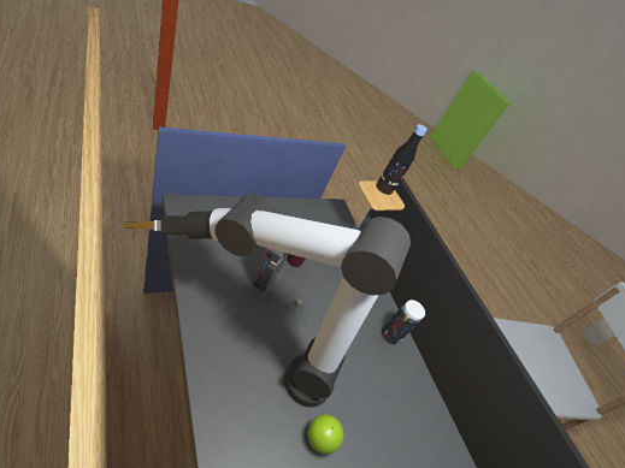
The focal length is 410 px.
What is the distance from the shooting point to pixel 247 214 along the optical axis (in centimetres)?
83.7

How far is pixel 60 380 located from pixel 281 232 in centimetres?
134.1

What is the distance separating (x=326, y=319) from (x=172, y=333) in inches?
49.04

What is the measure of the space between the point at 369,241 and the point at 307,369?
39.7 cm

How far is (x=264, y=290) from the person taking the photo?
1179 millimetres

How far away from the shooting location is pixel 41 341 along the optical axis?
1644 millimetres

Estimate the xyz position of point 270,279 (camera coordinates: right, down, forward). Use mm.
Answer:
(-119, 128, 1156)

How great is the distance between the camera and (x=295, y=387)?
39.05 inches

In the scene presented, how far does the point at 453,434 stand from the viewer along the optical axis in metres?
1.095

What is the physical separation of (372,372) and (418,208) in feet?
2.041

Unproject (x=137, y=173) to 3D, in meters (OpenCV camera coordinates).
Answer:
(-1.051, -0.362, 2.440)

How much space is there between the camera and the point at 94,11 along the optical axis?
0.853 meters

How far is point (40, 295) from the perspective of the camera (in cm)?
176.3

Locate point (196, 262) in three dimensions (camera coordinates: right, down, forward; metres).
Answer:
(-0.333, 0.083, 1.175)

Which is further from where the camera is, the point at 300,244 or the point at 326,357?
the point at 326,357

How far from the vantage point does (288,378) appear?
1.004 metres

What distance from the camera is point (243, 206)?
0.856m

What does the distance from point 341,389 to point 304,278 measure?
347 mm

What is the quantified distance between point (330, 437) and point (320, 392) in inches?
3.68

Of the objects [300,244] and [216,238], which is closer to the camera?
[300,244]
